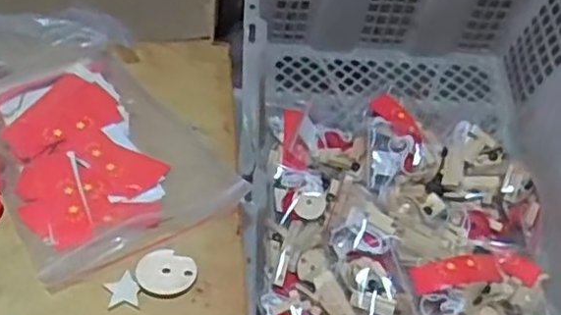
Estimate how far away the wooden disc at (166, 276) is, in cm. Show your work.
Endpoints: (134, 273), (198, 273)
Real size ≈ 4.1 cm
Apparent size = 198 - 134 = 64 px
Focal length ≈ 650 px
Depth = focal length * real size / apparent size = 650 * 4.1 / 64 = 41.6 cm
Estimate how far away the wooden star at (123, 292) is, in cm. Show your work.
Endpoints: (128, 270), (128, 304)
Real size ≈ 2.2 cm
Apparent size = 304 - 270 = 34 px
Depth = focal length * real size / apparent size = 650 * 2.2 / 34 = 42.1 cm
